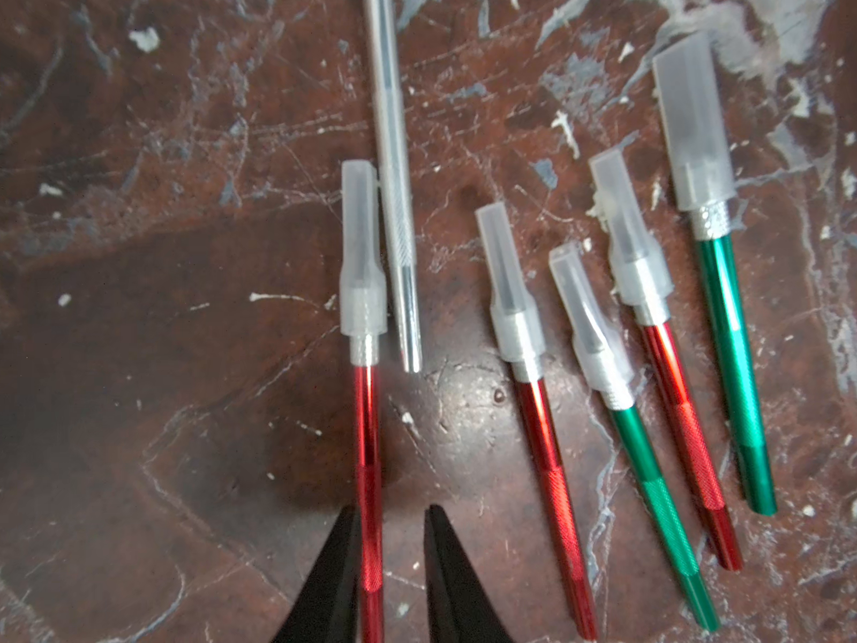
the carving knife @ (366,445) offset from gripper (L/R) = Left 0.007m.
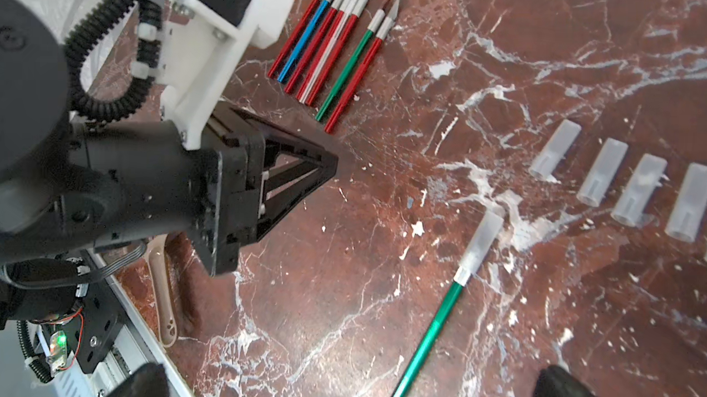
the uncapped knives @ (333,44) offset from gripper (L/R) = Left 0.015m.
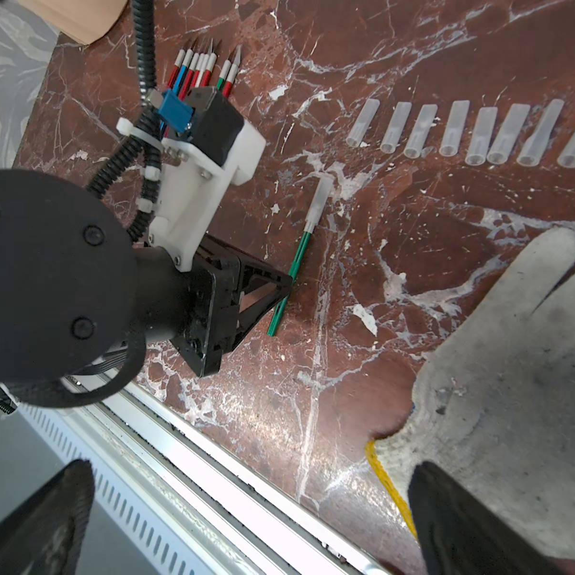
the work glove @ (546,358) offset from gripper (L/R) = Right 0.186m.
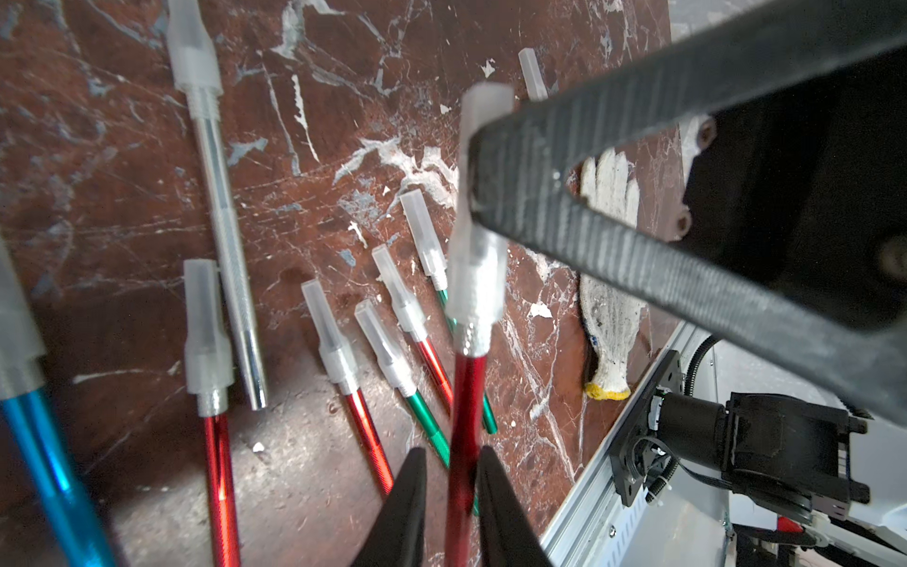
the red carving knife @ (463,416) offset from gripper (L/R) = Right 0.003m.
